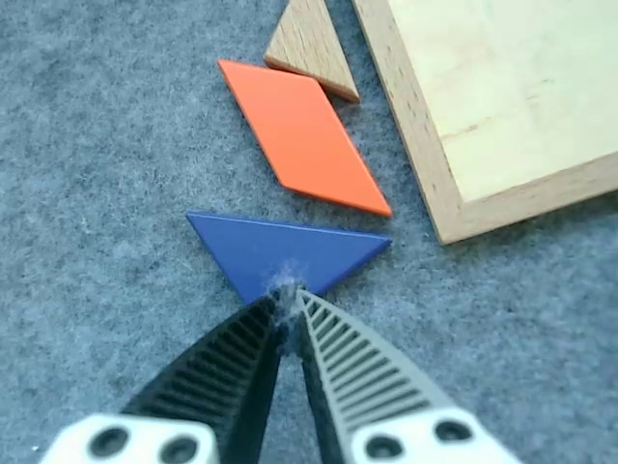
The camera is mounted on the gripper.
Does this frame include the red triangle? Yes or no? no
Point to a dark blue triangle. (x=285, y=249)
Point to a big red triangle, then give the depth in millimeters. big red triangle not visible
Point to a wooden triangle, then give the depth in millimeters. (x=309, y=43), 137 mm
